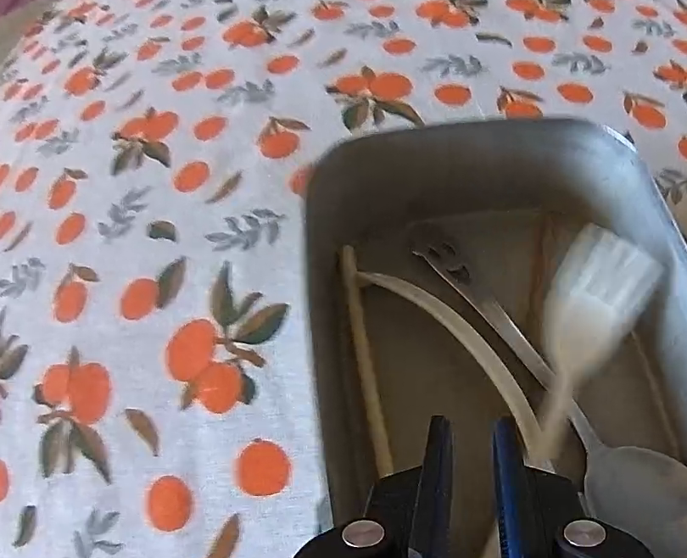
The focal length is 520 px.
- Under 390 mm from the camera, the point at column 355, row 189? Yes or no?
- yes
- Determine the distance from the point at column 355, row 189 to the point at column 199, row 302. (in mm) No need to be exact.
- around 84 mm
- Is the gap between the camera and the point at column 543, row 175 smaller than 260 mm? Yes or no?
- yes
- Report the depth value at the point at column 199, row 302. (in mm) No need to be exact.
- around 224 mm
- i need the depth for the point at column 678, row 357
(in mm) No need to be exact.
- around 150 mm
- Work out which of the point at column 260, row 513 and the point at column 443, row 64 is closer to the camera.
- the point at column 260, row 513
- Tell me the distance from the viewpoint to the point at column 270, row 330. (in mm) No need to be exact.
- around 211 mm
